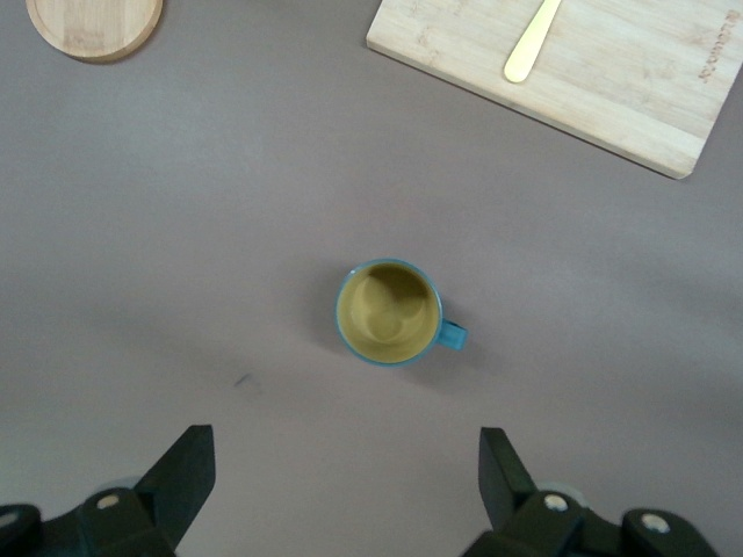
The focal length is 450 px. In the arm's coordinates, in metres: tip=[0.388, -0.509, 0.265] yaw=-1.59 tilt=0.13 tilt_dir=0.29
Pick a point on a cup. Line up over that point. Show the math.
Cup: at (389, 311)
Spot straight below the gripper: (376, 356)
Gap right in the image ≈ 0.013 m
Gap up in the image ≈ 0.044 m
Image right, in the arm's axes = (cos(yaw), sin(yaw)) = (cos(-1.59), sin(-1.59)) = (-0.019, -1.000)
Image up, in the arm's axes = (-sin(yaw), cos(yaw)) = (1.000, -0.019)
Move = gap right × image right + gap up × image up = 0.013 × (-0.019, -1.000) + 0.044 × (1.000, -0.019) = (0.044, -0.014) m
Target = tip + move = (0.388, -0.509) + (0.044, -0.014) = (0.432, -0.523) m
Length of the move = √(0.044² + (-0.014)²) = 0.046 m
Lined up already (within 0.02 m)? 0.046 ≥ 0.02, so no
